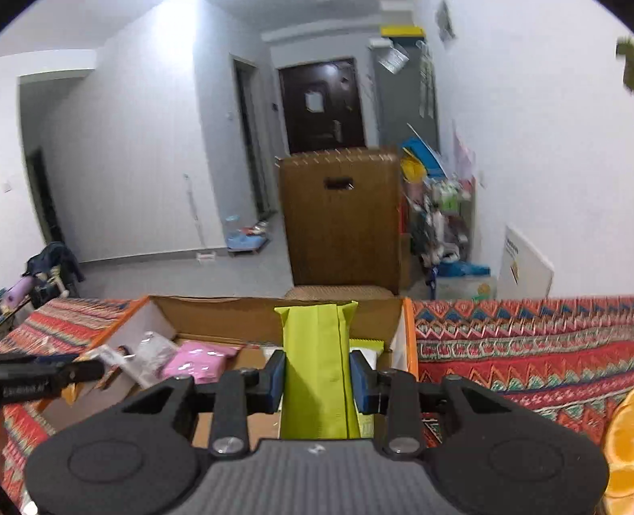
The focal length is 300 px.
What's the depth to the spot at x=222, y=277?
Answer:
Looks like 232cm.
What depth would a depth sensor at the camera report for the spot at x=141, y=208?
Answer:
Close to 270cm.
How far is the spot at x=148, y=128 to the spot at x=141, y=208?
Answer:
Estimated: 84cm.
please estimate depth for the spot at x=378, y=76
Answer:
Approximately 226cm.
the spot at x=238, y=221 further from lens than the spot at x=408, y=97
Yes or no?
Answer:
yes
